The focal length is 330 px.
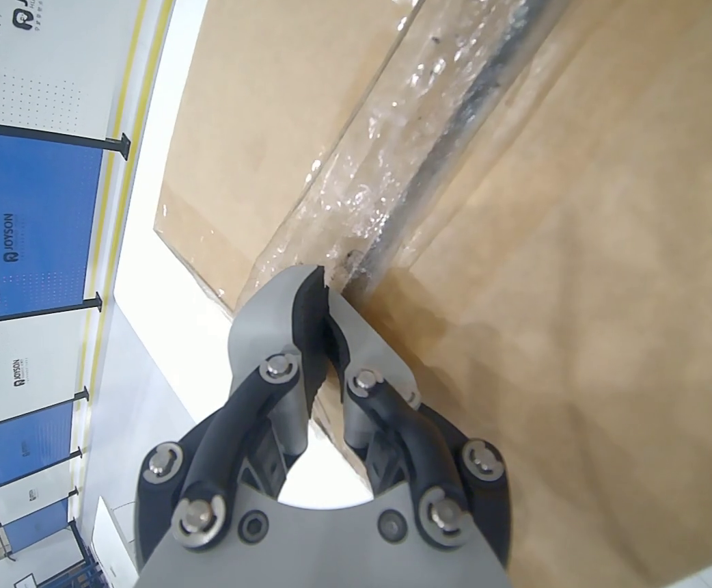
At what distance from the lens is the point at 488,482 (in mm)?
72

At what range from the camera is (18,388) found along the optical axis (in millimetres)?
2629

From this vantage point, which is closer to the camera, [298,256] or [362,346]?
[362,346]

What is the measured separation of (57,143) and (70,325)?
1.666 meters

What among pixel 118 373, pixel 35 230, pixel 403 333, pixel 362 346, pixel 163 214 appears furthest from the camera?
pixel 118 373

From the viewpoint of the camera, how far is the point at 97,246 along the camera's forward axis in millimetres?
2437

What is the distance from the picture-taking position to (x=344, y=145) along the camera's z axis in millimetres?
114

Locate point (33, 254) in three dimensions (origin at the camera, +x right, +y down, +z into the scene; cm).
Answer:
(-230.6, -28.8, 209.3)

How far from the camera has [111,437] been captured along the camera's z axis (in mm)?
3057

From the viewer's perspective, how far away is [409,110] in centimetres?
10.1

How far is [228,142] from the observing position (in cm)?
14.0

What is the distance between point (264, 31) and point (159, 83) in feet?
1.340

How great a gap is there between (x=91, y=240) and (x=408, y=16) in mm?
3096

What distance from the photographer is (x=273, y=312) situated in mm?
99

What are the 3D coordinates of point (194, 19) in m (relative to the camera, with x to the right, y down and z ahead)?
(-0.189, -0.323, 0.356)

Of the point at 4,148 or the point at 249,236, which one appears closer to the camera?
the point at 249,236

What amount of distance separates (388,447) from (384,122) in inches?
3.78

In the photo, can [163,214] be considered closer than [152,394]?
Yes

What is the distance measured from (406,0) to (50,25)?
2.422 meters

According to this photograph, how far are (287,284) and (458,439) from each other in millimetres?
66

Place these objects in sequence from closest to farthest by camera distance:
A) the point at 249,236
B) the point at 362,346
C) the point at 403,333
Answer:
the point at 362,346 → the point at 403,333 → the point at 249,236

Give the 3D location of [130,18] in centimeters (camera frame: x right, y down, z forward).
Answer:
(-127.8, -157.8, 167.2)

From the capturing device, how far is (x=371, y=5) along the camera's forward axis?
3.93 inches
